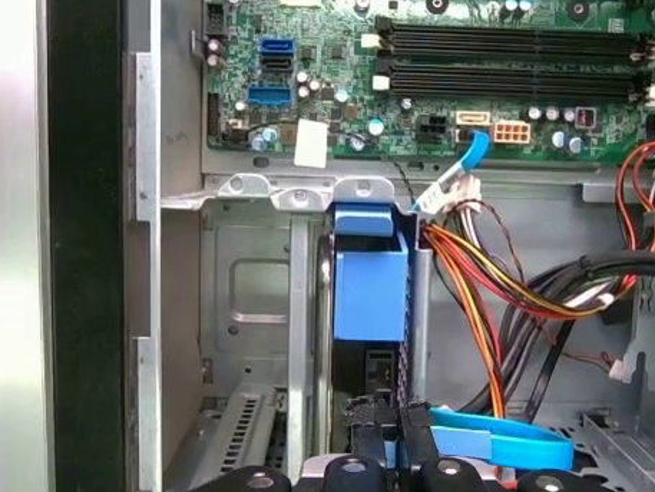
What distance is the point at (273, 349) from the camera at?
That's 0.338 m.
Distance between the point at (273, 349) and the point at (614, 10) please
It comes to 0.270 m.
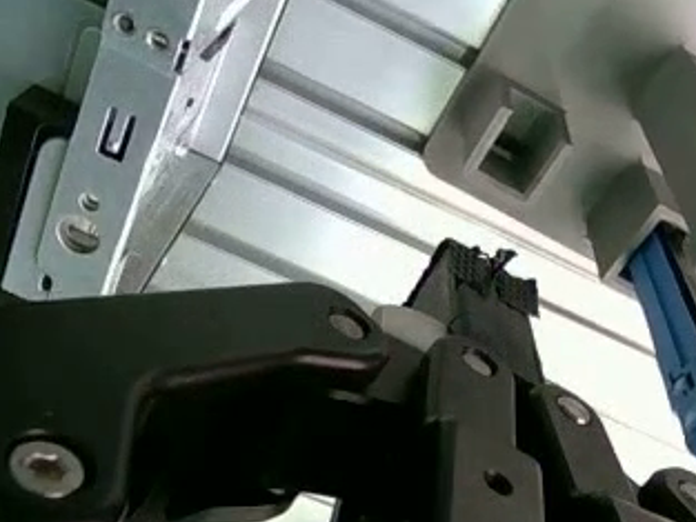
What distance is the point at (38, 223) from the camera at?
That's 0.204 m.
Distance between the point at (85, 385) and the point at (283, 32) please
It comes to 0.283 m.
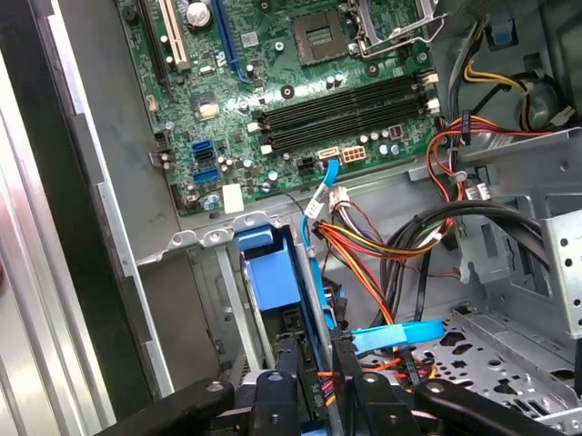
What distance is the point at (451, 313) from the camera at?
That's 0.344 m.
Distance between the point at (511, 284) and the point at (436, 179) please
It comes to 0.103 m.
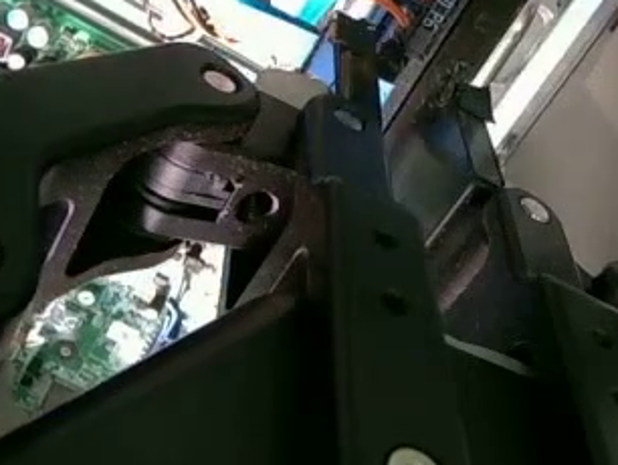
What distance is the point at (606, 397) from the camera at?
That's 0.087 m.
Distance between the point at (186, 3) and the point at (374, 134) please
It comes to 0.212 m.
